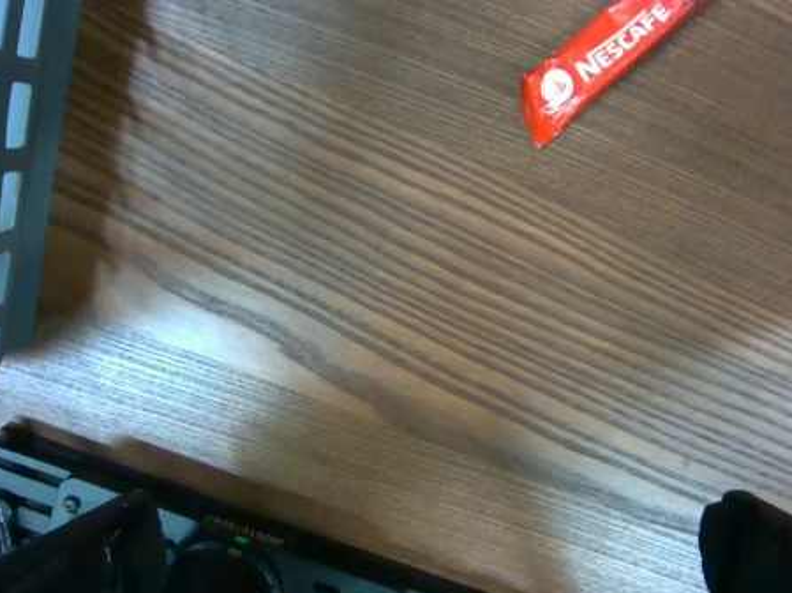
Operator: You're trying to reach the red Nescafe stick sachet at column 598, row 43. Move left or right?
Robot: right
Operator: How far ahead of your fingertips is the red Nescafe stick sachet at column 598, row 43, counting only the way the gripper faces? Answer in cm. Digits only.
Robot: 22.3
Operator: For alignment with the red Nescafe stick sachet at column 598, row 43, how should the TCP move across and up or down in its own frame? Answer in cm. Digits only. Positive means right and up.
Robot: (7.3, 7.0)
